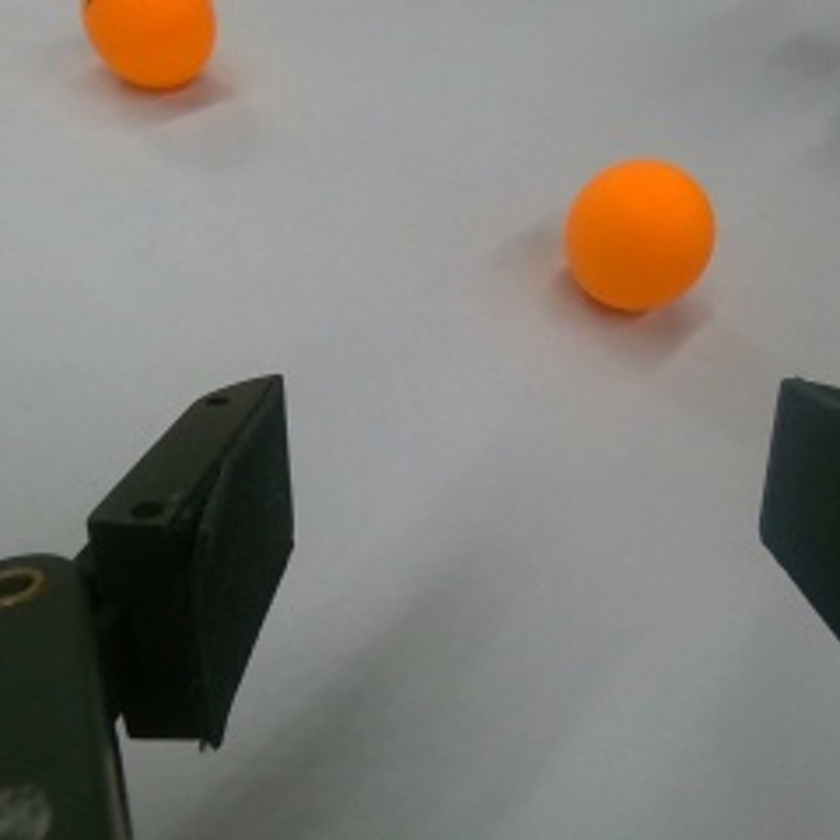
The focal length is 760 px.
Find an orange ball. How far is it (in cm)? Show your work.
Location: (638, 222)
Edges: (565, 236), (712, 236)
Size in the image = 712 - 565 = 147 px
True size ≈ 3.8 cm
Depth = focal length * true size / size in the image = 760 * 3.8 / 147 = 19.6 cm
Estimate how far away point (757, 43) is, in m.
0.354
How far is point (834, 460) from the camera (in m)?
0.089
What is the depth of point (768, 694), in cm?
15.4
